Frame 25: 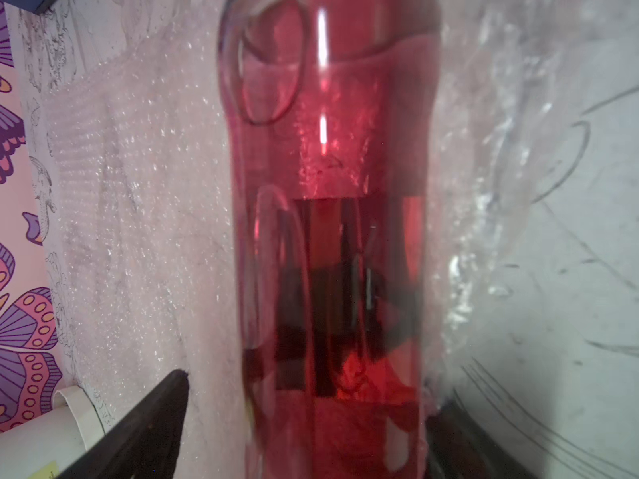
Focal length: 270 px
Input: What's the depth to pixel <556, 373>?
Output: around 3.0 in
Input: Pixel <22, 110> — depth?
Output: around 12.9 in
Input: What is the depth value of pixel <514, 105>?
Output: around 2.9 in
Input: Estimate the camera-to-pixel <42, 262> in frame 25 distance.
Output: around 14.9 in
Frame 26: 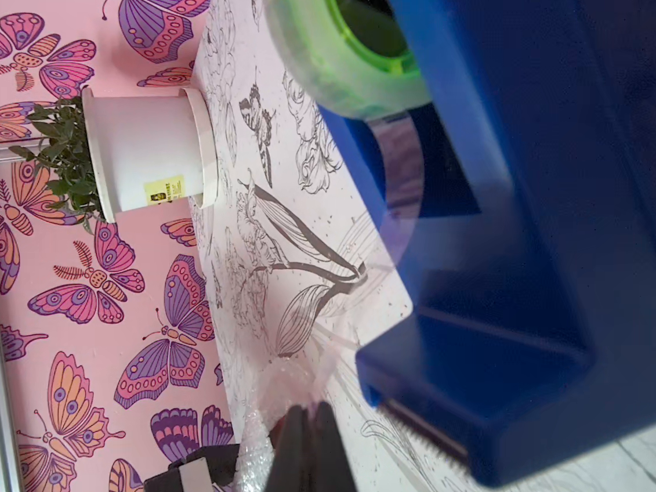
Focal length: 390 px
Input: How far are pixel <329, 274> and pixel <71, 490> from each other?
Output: around 31.6 in
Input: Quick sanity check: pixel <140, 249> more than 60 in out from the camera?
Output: no
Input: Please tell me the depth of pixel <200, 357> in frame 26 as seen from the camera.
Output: around 34.1 in
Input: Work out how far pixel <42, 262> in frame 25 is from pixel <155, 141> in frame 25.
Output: around 15.3 in
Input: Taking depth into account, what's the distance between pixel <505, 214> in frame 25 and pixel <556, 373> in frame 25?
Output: around 1.6 in
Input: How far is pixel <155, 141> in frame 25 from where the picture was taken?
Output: around 6.6 in
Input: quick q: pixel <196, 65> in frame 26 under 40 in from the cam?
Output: yes
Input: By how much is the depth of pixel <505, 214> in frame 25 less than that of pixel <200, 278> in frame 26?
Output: 31.4 in
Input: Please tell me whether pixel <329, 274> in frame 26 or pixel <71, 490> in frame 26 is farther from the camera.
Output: pixel <71, 490> in frame 26
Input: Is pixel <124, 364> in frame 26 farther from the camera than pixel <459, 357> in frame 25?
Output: yes
